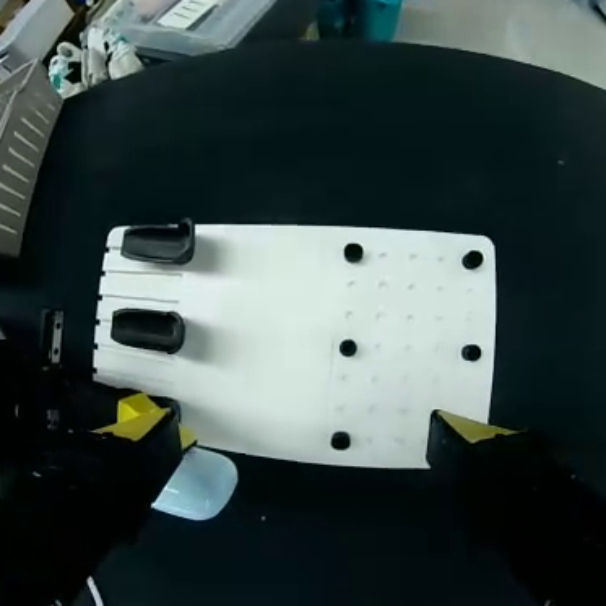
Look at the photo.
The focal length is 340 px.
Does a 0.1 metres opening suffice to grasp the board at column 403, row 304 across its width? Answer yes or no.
no

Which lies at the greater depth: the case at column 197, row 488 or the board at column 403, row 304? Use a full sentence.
Of the case at column 197, row 488 and the board at column 403, row 304, the one sitting further away is the board.

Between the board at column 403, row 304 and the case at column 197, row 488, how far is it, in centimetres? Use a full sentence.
The actual distance between the case at column 197, row 488 and the board at column 403, row 304 is close to 16.0 centimetres.

